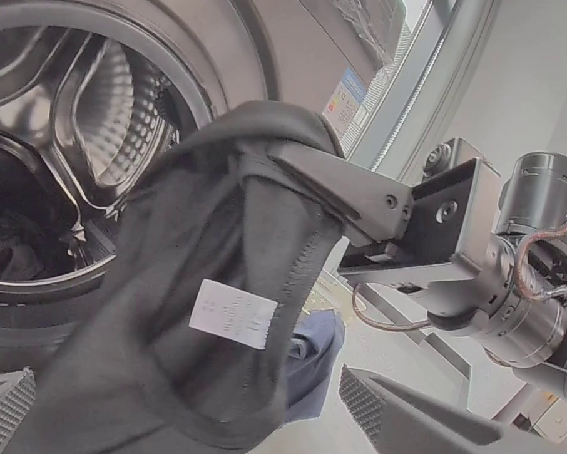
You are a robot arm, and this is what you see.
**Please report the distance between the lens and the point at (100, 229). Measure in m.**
Approx. 0.496 m

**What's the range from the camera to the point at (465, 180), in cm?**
Approx. 13.8 cm

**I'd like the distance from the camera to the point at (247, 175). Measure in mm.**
Approx. 147 mm

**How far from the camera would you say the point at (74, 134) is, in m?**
Approx. 0.425 m

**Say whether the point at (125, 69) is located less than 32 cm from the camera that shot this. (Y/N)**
N

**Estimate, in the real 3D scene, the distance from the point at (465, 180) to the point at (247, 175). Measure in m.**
Approx. 0.096 m

